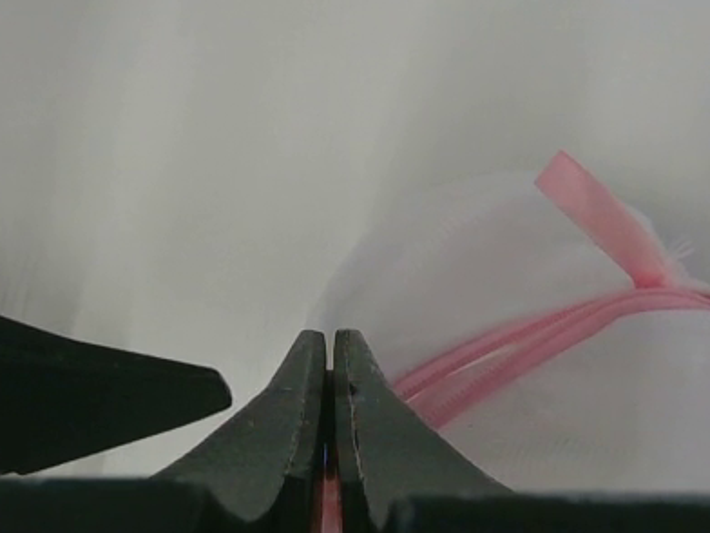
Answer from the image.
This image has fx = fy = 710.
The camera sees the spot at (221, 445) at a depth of 8.8cm.
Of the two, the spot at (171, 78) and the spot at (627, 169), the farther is the spot at (171, 78).
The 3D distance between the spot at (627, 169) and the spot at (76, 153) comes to 34.7cm.
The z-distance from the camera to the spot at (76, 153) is 47.1cm.
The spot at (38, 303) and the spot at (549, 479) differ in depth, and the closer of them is the spot at (549, 479).
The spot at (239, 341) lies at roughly 39.0cm from the camera.
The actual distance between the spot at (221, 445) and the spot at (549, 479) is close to 25.4cm.
